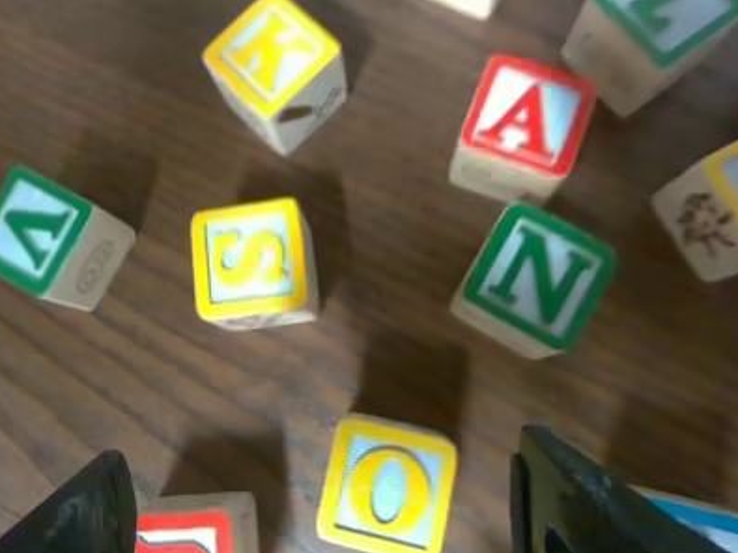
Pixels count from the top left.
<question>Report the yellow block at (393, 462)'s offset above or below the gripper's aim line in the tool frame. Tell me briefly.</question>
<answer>It's 3.2 cm down in the gripper's frame.</answer>
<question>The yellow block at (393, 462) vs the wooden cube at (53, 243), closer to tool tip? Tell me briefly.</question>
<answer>The yellow block is the closer one.</answer>
